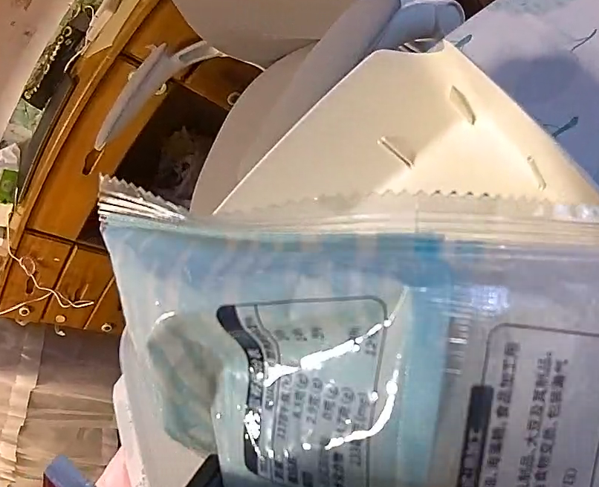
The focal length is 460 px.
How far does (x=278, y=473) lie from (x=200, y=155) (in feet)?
4.62

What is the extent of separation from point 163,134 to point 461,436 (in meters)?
1.54

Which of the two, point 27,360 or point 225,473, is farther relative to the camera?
point 27,360

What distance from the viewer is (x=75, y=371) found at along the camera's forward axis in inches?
52.35

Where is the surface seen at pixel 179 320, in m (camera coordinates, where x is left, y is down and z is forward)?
(0.027, 0.016, 0.098)

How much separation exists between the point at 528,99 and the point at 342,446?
253 millimetres

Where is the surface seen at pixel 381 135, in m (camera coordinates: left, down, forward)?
(-0.049, -0.069, 0.282)

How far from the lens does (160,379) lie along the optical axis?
105 millimetres

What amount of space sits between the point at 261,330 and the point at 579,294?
0.195 ft

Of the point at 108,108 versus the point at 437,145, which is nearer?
the point at 437,145

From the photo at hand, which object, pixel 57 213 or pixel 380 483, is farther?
pixel 57 213

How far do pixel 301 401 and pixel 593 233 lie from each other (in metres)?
0.06

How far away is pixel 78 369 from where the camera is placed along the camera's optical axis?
133.9cm

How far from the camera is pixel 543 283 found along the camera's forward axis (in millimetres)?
67

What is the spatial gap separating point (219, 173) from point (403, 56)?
62.3cm

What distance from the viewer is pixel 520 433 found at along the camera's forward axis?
0.222 feet

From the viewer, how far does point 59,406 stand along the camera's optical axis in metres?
1.37

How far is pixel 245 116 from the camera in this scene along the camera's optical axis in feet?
2.72

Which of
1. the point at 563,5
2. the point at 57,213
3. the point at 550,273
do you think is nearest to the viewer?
the point at 550,273

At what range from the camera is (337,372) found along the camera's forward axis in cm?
8.3

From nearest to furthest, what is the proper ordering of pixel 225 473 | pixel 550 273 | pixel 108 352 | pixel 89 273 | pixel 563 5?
pixel 550 273 < pixel 225 473 < pixel 563 5 < pixel 89 273 < pixel 108 352

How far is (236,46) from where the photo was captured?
771mm

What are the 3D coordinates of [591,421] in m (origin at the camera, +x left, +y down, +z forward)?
(-0.050, 0.030, 0.064)
